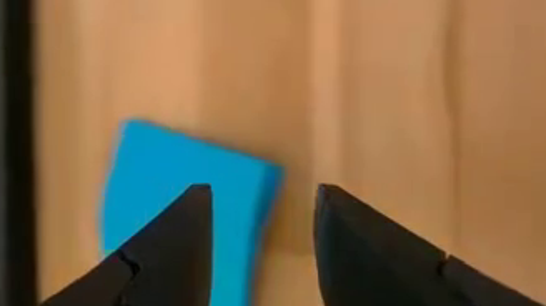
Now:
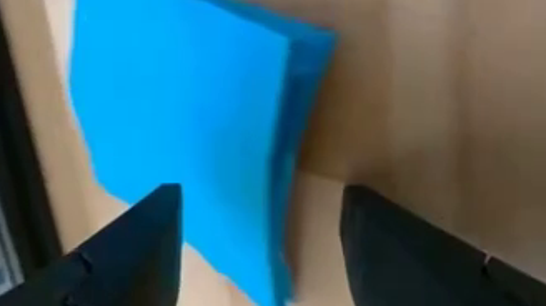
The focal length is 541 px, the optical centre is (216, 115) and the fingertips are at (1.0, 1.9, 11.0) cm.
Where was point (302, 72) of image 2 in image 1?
[271, 184]
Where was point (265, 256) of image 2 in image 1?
out of view
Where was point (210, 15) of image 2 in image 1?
[213, 154]
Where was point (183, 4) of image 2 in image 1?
[196, 148]
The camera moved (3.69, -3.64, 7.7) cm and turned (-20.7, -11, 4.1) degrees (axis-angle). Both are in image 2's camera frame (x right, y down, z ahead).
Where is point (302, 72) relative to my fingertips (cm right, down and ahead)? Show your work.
Match in image 1: (271, 184)
Lens distortion: small
Corrected for the turn = (271, 184) rotated by (20.7, 11, -4.1) degrees = (381, -24)
Disparity in y = -24 - 72 = -96 px
Pixels from centre = -24 - 115 = -139 px
Depth = (focal length * move down - pixels from centre * move ahead) / disparity = (541 * (-3.64) - (-139) * 7.7) / (-96) = (-1969.24 - (-1070.3)) / (-96) = -898.94 / (-96) = 9.4 cm
Right of the camera = (x - centre x) * depth / focal length = (302 - 216) * 9.4 / 541 = 1.5 cm
Down from the camera = (y - centre y) * depth / focal length = (72 - 115) * 9.4 / 541 = -0.7 cm
From the fingertips = (right, down, depth) - fingertips = (1.5, -0.7, 9.4) - (1.0, 1.9, 11.0) = (0.5, -2.6, -1.6) cm
Would closing now pinch that exact spot? no
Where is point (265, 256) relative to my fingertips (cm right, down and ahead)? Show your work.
Match in image 1: out of view, so can't triangulate
Depth ~ 11.7 cm
Right of the camera = (x - centre x) * depth / focal length = (265 - 216) * 11.7 / 541 = 1.1 cm
Down from the camera = (y - centre y) * depth / focal length = (256 - 115) * 11.7 / 541 = 3.0 cm
From the fingertips = (right, down, depth) - fingertips = (1.1, 3.0, 11.7) - (1.0, 1.9, 11.0) = (0.1, 1.1, 0.7) cm
Would closing now pinch that exact spot? maybe
